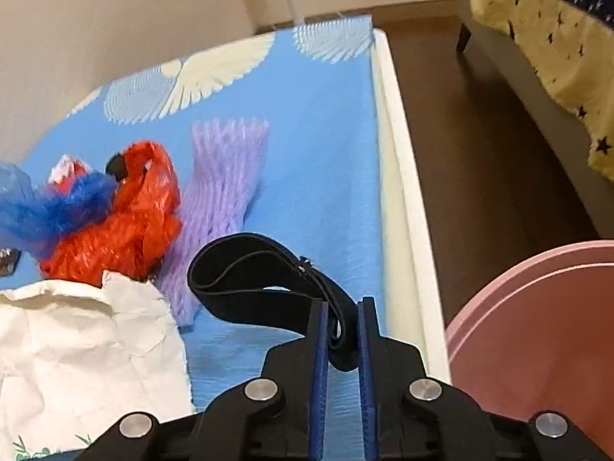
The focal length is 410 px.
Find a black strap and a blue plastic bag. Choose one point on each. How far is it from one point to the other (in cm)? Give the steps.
Black strap: pixel (233, 276), depth ≈ 13.6 cm
Blue plastic bag: pixel (22, 216), depth ≈ 17.0 cm
Gap in the image plane ≈ 13.5 cm
Depth gap = 17.0 − 13.6 = 3.4 cm
Straight-line distance = √(gap in the image plane² + depth gap²) = √(13.5² + 3.4²) = 13.9 cm
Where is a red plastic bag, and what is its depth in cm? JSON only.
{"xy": [140, 228], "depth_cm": 20.3}
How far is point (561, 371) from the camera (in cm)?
28.9
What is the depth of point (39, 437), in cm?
10.9
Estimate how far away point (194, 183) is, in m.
0.272
